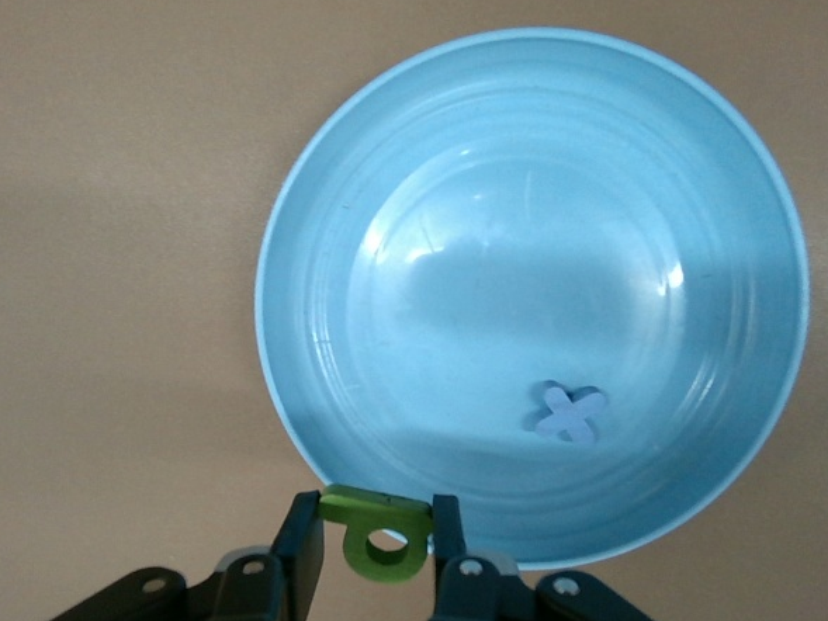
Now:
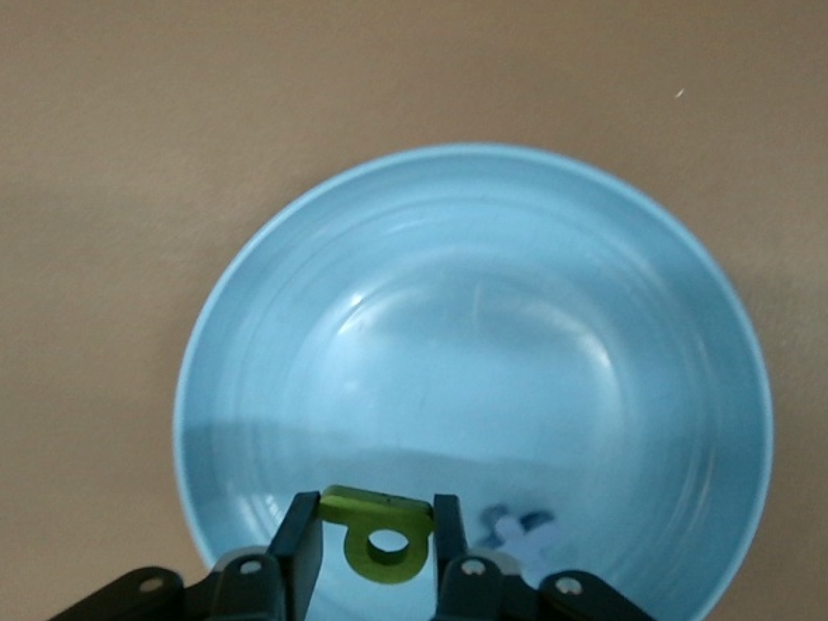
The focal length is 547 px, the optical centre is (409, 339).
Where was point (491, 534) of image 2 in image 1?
[541, 406]
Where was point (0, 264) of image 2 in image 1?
[90, 171]
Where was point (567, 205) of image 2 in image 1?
[611, 87]
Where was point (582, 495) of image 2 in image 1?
[625, 370]
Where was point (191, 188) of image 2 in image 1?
[259, 92]
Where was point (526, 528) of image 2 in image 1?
[573, 399]
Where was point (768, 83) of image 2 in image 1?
out of view
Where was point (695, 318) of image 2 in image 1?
[734, 191]
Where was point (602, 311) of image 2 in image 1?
[644, 192]
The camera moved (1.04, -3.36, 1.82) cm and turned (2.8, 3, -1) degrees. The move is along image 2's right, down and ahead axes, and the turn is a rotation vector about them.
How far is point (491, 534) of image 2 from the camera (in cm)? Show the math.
Same point in image 1: (541, 406)
Lens distortion: small
Corrected for the turn = (541, 406) rotated by (-2.8, -3, 1) degrees = (510, 434)
Parallax in y = 434 - 534 = -100 px
Pixels from centre = 434 - 339 = 95 px
Depth = (focal length * move down - pixels from centre * move ahead) / parallax = (547 * (-3.36) - 95 * 1.82) / (-100) = (-1837.92 - 172.9) / (-100) = -2010.82 / (-100) = 20.1 cm
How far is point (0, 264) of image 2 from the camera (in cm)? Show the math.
Same point in image 1: (90, 171)
Lens distortion: small
Corrected for the turn = (90, 171) rotated by (-2.8, -3, 1) degrees = (58, 189)
Parallax in y = 189 - 264 = -75 px
Pixels from centre = 189 - 339 = -150 px
Depth = (focal length * move down - pixels from centre * move ahead) / parallax = (547 * (-3.36) - (-150) * 1.82) / (-75) = (-1837.92 - (-273)) / (-75) = -1564.92 / (-75) = 20.9 cm
